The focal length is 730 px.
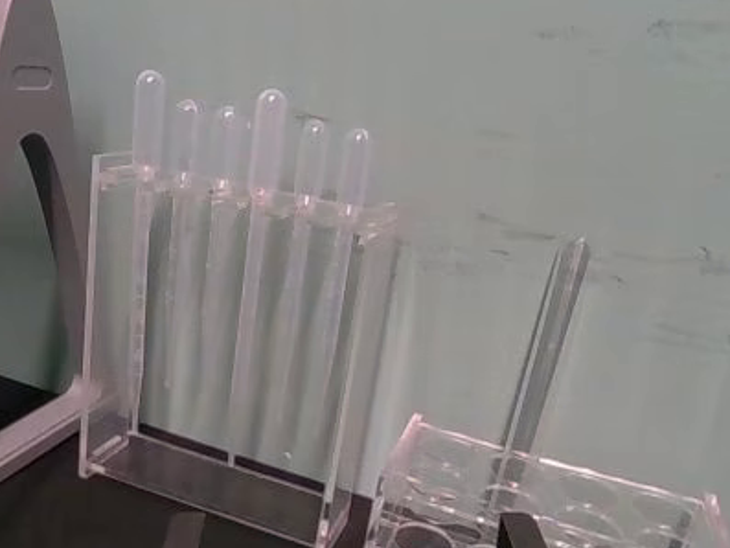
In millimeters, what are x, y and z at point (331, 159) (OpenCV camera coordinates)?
(-19, -64, 408)

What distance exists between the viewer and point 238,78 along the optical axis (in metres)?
0.416

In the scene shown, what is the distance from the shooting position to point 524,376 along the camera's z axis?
1.310ft

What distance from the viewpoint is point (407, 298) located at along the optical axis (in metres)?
0.411

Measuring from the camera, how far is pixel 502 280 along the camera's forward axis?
1.286ft

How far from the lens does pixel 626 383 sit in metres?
0.383

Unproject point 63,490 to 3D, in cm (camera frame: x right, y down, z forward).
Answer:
(-17.1, 12.3, 39.6)

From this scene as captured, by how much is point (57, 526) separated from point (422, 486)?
203 mm

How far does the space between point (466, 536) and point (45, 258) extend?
1.078ft

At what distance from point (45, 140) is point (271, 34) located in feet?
0.445

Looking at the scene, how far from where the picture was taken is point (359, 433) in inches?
16.93

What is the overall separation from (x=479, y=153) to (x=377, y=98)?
6.2 centimetres

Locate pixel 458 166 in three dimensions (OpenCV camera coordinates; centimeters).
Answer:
(4.9, -5.6, 38.7)

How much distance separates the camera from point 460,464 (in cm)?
41.6

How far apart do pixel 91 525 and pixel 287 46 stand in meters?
0.280

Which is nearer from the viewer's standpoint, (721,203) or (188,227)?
(721,203)

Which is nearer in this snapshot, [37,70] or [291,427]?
[37,70]

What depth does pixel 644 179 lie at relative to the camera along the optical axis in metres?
0.360

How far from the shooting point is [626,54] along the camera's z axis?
0.351 metres

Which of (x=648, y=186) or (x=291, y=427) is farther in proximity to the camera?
(x=291, y=427)

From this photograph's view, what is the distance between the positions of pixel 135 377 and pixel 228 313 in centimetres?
7.1
